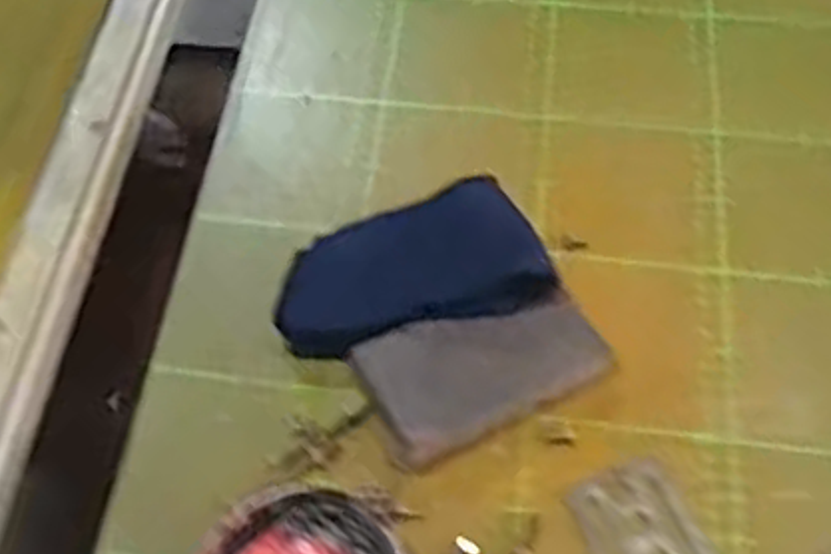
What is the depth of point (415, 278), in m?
0.62
